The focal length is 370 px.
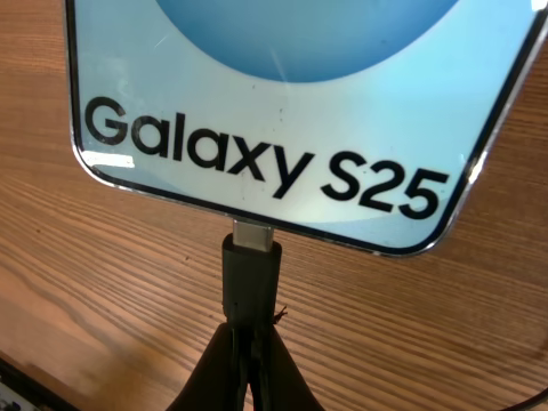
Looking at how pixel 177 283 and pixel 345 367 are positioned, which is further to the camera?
pixel 177 283

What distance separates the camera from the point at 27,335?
1.369 ft

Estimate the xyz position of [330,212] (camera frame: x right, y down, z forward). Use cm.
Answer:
(1.0, 0.1, 6.5)

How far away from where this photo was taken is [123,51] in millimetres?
62

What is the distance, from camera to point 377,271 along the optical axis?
25.7 centimetres

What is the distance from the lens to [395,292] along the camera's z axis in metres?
0.254

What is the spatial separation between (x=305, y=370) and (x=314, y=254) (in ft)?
0.299

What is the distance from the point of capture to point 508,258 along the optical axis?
22.8 centimetres

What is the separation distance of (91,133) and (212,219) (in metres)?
0.238

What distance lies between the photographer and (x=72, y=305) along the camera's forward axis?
0.381m

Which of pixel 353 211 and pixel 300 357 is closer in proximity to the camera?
pixel 353 211

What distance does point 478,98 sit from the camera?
2.19 inches

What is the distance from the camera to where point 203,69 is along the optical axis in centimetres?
6.0

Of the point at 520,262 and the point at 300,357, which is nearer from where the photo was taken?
the point at 520,262

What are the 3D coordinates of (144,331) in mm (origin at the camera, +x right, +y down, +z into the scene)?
(-124, 120, 345)

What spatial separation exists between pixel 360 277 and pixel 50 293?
0.338m

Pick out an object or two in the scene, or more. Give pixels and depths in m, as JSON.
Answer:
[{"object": "charger", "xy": [251, 265], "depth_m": 0.085}]

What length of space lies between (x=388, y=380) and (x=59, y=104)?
1.270 feet
